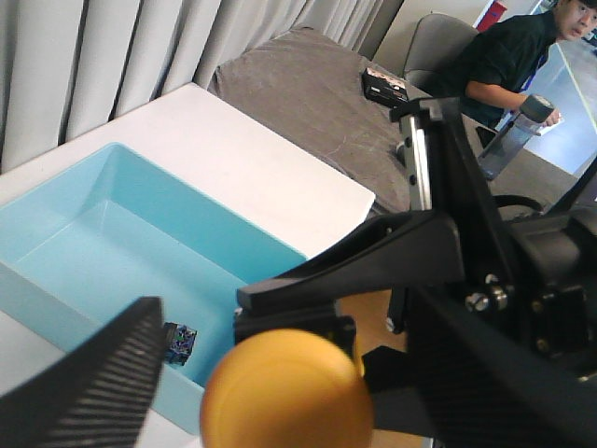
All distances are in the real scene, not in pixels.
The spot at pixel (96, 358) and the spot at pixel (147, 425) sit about 19 in from each other.
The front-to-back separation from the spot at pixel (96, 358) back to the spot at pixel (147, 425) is 16 in.
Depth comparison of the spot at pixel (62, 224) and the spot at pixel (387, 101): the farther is the spot at pixel (387, 101).
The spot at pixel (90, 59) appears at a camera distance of 26 in.
